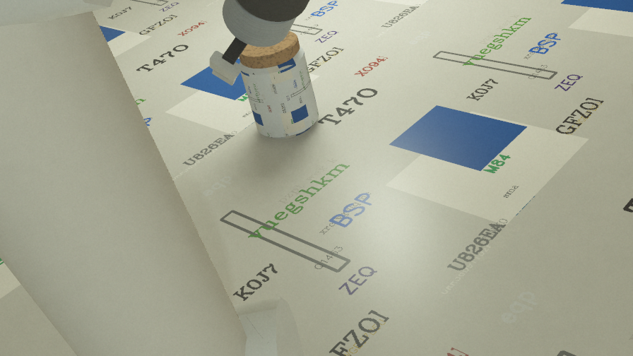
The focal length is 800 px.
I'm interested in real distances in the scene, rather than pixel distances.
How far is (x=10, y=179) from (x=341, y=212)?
1.927 feet

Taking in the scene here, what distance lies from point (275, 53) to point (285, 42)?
0.025m

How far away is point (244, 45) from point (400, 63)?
1.386 ft

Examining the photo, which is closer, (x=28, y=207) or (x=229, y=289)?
(x=28, y=207)

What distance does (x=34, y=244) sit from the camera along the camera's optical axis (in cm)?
25.1

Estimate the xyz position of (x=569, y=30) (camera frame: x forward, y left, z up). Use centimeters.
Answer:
(102.3, -32.3, 18.8)

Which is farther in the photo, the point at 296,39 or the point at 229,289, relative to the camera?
the point at 296,39

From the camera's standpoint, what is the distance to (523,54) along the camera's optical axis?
99.7 centimetres

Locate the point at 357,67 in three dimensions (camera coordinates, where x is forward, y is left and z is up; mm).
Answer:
(1064, -55, 146)

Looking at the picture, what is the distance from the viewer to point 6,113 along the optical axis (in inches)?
8.49

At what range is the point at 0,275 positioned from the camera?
842 mm

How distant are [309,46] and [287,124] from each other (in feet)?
0.825

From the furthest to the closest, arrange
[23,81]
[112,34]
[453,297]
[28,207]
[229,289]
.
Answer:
[112,34] > [229,289] > [453,297] > [28,207] > [23,81]

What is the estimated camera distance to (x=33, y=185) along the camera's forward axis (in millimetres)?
234

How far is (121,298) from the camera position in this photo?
0.908 feet

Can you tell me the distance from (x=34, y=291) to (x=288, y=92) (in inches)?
25.77

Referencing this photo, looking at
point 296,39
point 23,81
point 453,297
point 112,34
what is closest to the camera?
point 23,81

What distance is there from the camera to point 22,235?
248mm

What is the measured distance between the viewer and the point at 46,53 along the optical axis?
215mm

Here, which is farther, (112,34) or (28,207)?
(112,34)

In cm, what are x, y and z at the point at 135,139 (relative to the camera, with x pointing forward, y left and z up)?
(25.7, 5.8, 1.2)

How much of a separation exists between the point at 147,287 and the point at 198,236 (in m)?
0.034

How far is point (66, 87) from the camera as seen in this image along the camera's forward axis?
22.4cm
